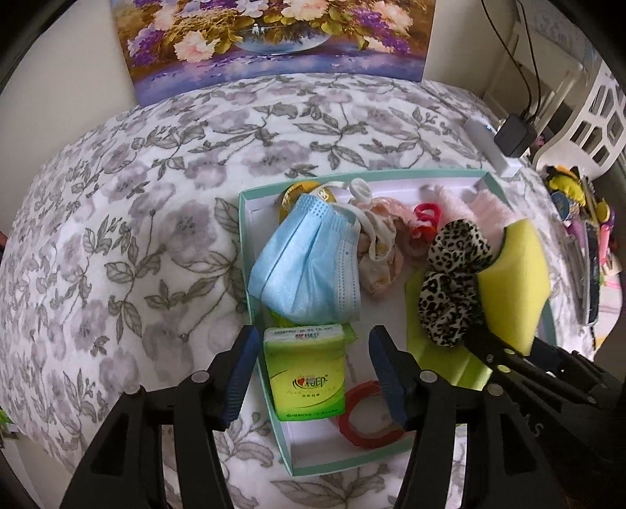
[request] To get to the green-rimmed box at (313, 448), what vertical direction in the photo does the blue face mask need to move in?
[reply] Down
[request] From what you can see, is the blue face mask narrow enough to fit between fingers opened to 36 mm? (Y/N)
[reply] N
